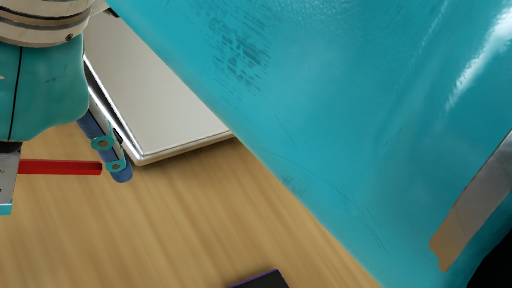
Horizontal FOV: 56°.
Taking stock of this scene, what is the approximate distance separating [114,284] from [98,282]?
0.011m

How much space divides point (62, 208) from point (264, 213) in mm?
183

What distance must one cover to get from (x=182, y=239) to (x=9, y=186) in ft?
0.587

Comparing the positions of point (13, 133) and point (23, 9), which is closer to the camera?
point (23, 9)

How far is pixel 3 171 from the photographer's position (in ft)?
0.770

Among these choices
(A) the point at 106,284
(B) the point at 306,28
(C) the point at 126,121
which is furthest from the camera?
(C) the point at 126,121

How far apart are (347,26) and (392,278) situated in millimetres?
33

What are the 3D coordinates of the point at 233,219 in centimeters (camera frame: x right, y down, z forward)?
(-2.0, 6.9, 44.1)

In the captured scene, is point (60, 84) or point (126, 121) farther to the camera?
point (126, 121)

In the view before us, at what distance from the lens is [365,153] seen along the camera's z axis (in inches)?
2.42

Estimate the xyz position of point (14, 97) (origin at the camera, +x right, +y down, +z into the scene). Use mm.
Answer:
(-106, -21, 214)

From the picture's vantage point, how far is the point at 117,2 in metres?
0.102

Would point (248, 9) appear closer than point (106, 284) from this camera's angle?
Yes

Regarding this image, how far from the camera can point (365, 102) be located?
6.1 centimetres

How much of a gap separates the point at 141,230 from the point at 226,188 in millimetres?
102

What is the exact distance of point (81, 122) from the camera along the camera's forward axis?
0.925 ft

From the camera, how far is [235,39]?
0.250 ft

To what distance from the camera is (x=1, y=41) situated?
0.664 feet

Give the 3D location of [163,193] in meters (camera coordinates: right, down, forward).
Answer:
(-0.081, 0.043, 0.423)

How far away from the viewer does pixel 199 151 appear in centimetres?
48.0

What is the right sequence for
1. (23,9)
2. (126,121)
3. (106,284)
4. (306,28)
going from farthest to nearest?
(126,121)
(106,284)
(23,9)
(306,28)

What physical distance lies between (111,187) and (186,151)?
86mm

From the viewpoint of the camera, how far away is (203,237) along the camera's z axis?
0.411 meters
